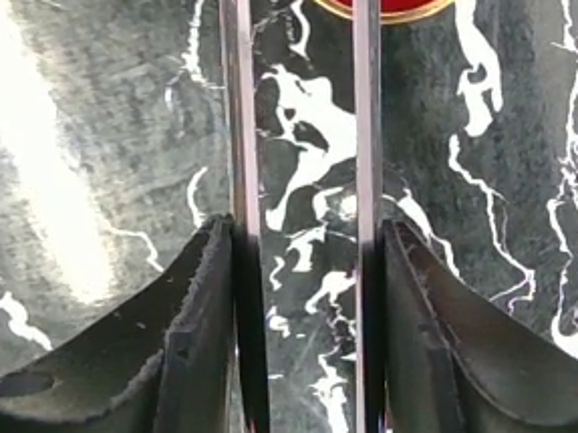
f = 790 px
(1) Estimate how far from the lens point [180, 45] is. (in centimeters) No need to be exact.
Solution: Maybe 24 cm.
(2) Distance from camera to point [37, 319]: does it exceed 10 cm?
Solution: yes
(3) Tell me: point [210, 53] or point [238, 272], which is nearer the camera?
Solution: That's point [238, 272].
